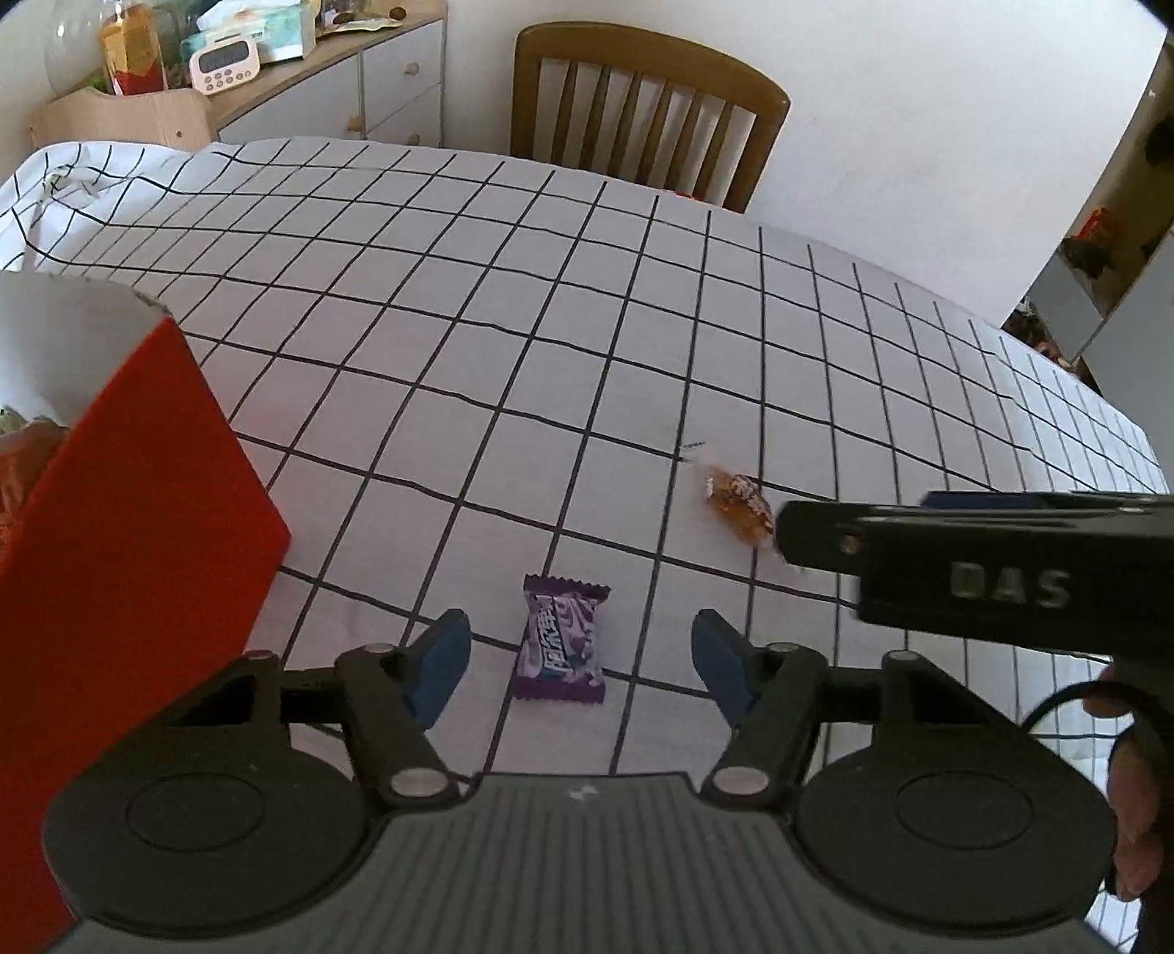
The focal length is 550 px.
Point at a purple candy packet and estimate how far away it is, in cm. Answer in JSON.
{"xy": [560, 641], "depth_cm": 17.0}
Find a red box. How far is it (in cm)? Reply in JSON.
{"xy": [125, 529], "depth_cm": 9.4}
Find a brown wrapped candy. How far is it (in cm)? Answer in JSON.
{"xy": [738, 507], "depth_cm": 20.4}
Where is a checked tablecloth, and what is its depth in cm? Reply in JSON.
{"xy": [514, 331], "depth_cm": 25.4}
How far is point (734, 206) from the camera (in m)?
0.791
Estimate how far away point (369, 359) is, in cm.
23.3
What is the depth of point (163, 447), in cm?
10.2
